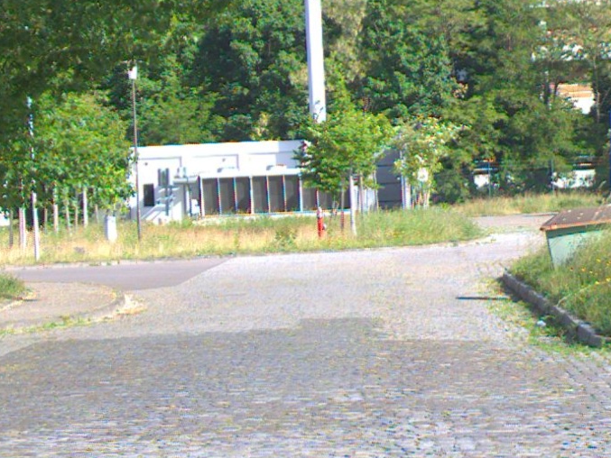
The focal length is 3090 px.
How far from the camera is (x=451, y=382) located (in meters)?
24.7

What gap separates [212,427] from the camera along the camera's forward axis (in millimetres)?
20243

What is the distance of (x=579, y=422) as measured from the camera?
19.7 meters

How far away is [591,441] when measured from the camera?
18263mm

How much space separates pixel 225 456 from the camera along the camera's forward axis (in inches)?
705

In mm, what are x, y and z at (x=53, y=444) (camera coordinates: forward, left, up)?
(19245, 1562, -1332)

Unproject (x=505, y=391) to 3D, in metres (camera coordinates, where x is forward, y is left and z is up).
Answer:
(23.29, -1.51, -1.22)

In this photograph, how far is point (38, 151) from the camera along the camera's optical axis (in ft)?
169

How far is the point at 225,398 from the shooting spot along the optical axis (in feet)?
75.2

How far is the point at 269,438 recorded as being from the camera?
19207 mm

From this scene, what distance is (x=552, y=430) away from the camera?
19112 mm
